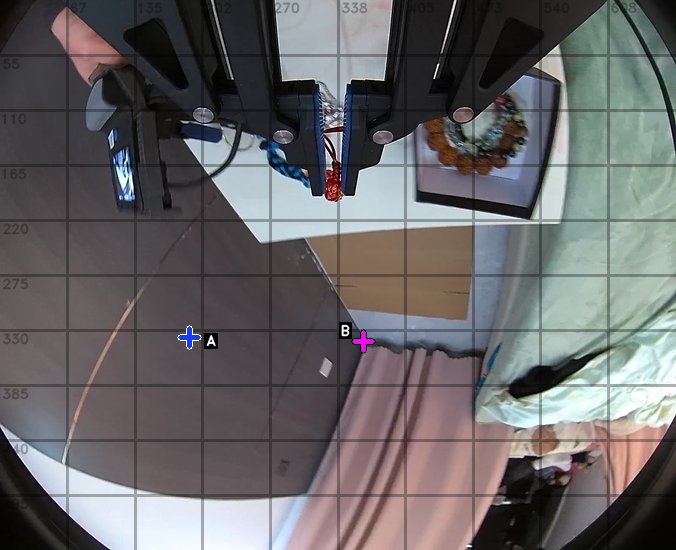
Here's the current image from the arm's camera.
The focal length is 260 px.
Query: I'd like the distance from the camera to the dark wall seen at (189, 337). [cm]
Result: 64.6 centimeters
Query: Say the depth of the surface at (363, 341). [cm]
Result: 172.7 centimeters
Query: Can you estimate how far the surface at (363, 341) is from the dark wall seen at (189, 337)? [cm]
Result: 129.4 centimeters
